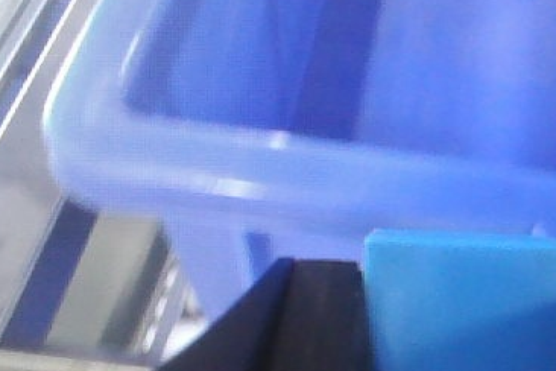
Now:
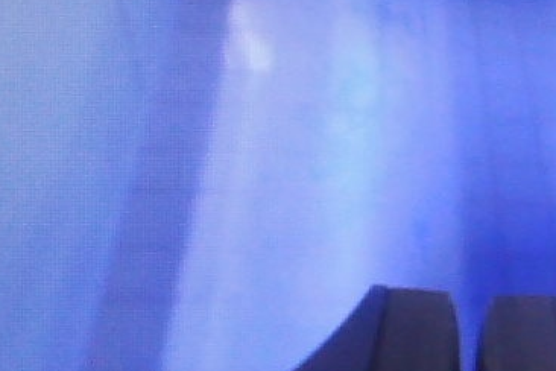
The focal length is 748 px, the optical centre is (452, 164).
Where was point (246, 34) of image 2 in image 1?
out of view
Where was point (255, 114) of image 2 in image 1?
out of view
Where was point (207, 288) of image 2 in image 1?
[394, 37]
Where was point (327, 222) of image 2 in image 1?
[487, 6]
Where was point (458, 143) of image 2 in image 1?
out of view
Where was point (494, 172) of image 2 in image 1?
out of view
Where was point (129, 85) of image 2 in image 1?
out of view
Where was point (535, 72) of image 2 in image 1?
out of view
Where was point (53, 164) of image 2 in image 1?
out of view
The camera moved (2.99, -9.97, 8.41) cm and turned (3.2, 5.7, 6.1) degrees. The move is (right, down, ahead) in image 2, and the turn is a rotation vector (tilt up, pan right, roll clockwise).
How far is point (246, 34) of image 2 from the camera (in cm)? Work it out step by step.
Match in image 1: out of view, so can't triangulate
Estimated depth ≈ 45.7 cm
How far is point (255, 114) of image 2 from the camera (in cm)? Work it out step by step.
Match in image 1: out of view, so can't triangulate
Estimated depth ≈ 41.9 cm
